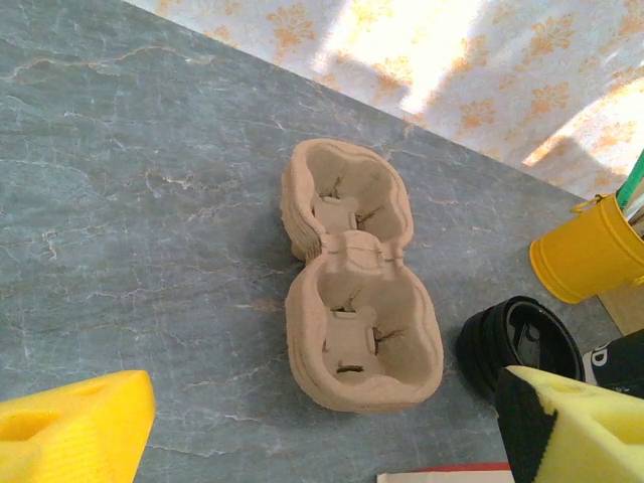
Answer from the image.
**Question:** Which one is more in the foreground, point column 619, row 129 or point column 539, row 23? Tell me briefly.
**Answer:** Point column 539, row 23, it seems.

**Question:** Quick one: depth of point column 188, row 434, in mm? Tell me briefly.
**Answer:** About 247 mm.

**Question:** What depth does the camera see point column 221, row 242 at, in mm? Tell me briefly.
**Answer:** 325 mm from the camera.

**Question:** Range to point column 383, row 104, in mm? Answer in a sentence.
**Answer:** It's roughly 541 mm from the lens.

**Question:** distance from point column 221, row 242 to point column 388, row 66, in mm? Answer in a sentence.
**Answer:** It comes to 336 mm.

